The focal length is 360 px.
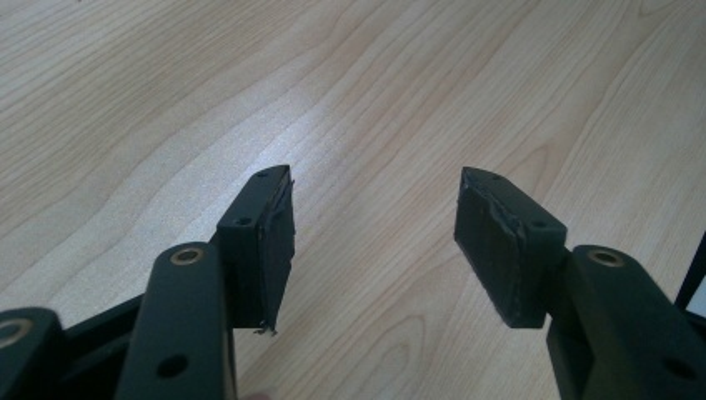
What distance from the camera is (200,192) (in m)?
0.15

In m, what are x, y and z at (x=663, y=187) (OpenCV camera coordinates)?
(0.176, -0.007, 0.202)

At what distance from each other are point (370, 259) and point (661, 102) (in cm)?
21.2

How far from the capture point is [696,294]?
187 millimetres

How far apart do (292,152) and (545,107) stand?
0.14m

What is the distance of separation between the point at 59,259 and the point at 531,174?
8.37 inches

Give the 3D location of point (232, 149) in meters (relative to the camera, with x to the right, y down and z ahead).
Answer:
(-0.052, -0.022, 0.158)

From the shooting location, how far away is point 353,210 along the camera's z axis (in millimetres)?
161

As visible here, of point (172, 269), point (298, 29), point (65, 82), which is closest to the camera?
point (172, 269)

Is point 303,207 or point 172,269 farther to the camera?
point 303,207

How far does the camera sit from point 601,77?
0.22m

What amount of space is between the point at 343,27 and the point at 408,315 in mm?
146

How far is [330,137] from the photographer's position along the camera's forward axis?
0.17 metres

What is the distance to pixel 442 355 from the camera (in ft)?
0.50

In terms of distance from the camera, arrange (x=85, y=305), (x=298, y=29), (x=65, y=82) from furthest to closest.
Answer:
1. (x=298, y=29)
2. (x=65, y=82)
3. (x=85, y=305)

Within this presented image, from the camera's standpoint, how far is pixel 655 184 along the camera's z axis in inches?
7.92

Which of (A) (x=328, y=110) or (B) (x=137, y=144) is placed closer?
(B) (x=137, y=144)

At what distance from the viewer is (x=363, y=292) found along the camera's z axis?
0.15 m

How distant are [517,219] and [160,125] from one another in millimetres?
145

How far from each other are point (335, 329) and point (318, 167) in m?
0.07

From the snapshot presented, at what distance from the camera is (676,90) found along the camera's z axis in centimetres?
22.6

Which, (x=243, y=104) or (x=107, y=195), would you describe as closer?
(x=107, y=195)

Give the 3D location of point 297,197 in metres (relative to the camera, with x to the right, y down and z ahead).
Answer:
(-0.024, -0.001, 0.158)
